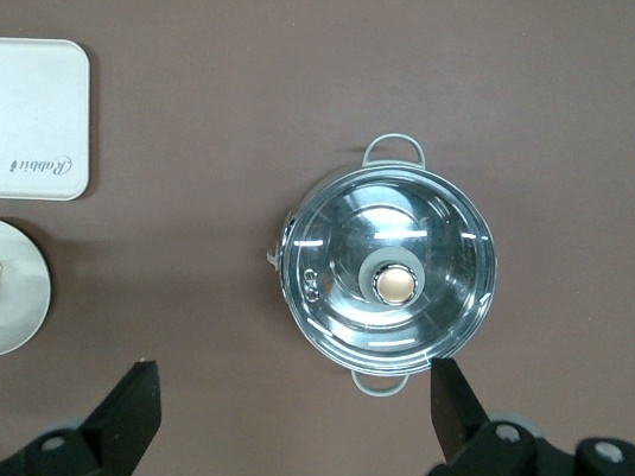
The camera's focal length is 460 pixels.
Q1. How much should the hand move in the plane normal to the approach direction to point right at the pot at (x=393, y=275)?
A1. Move the gripper 83 millimetres right and 53 millimetres down.

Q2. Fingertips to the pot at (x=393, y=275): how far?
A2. My estimate: 315 millimetres.

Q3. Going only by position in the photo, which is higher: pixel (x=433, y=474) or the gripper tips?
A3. In the photo, the gripper tips appear higher than pixel (x=433, y=474).

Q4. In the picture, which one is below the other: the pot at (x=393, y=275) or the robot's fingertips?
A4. The robot's fingertips appear below the pot at (x=393, y=275) in the picture.

